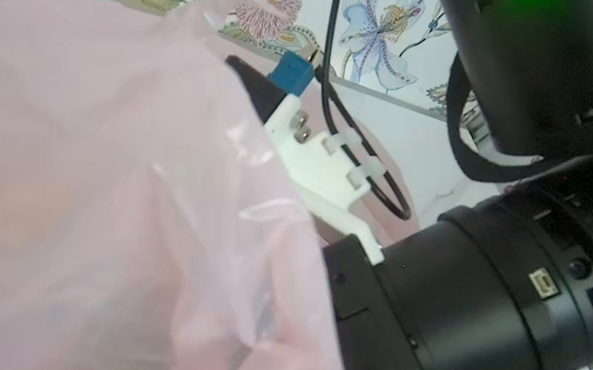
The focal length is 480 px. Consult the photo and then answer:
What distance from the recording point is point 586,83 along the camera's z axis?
132mm

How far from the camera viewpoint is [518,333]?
0.454ft

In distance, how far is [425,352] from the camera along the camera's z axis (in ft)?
0.45

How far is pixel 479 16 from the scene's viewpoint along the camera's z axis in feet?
0.45

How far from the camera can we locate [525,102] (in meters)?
0.14

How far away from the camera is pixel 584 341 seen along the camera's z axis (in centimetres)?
14.0

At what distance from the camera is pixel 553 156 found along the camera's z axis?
5.55 inches

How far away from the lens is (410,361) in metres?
0.13

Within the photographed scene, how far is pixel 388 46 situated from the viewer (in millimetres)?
744
